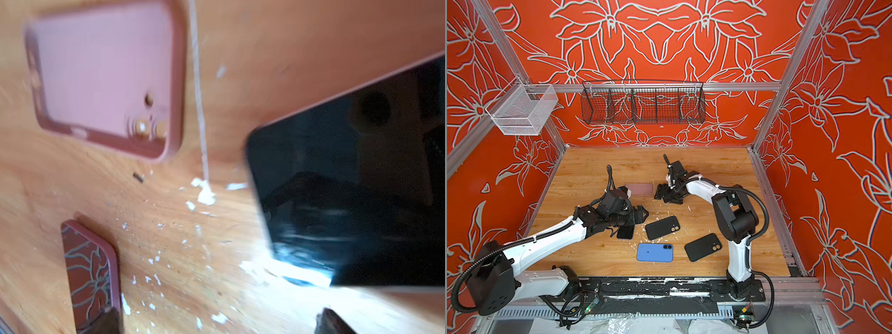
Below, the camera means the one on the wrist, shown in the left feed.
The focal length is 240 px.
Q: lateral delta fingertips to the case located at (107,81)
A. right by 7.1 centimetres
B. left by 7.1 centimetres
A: B
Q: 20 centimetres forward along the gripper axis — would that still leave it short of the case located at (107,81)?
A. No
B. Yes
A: A
